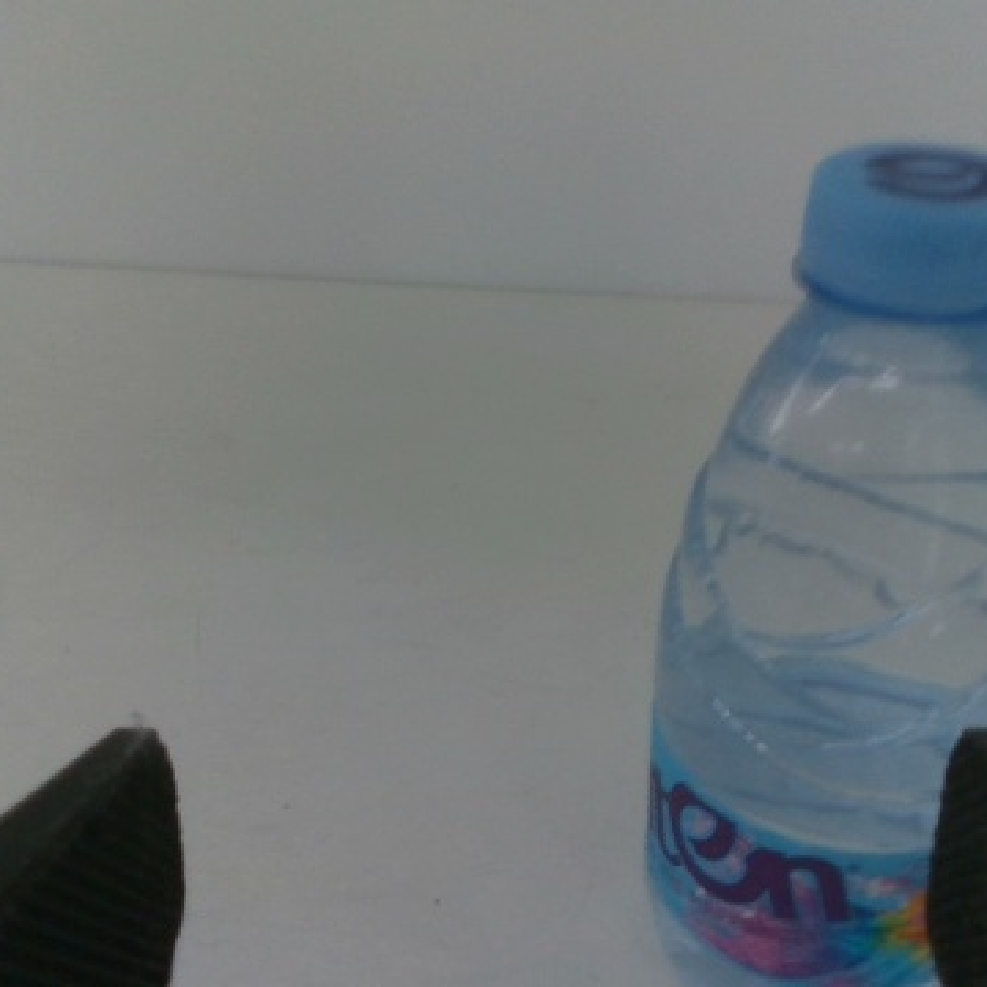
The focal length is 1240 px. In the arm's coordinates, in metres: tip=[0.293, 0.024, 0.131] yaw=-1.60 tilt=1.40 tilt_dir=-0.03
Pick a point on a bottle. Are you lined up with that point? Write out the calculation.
Bottle: at (859, 601)
Going straight down, the gripper lands: below the image
Error right in the image: about 0.049 m
Error up in the image: about 0.068 m
Image right, in the arm's axes = (cos(yaw), sin(yaw)) = (cos(-1.60), sin(-1.60)) = (-0.029, -1.000)
Image up, in the arm's axes = (-sin(yaw), cos(yaw)) = (1.000, -0.029)
Move = error right * image right + error up * image up = 0.049 * (-0.029, -1.000) + 0.068 * (1.000, -0.029) = (0.067, -0.051) m
Goal = tip + move = (0.293, 0.024) + (0.067, -0.051) = (0.360, -0.027) m
Length of the move = sqrt(0.067^2 + (-0.051)^2) = 0.084 m
Lined up (within 0.02 m)? 0.084 >= 0.02, so no
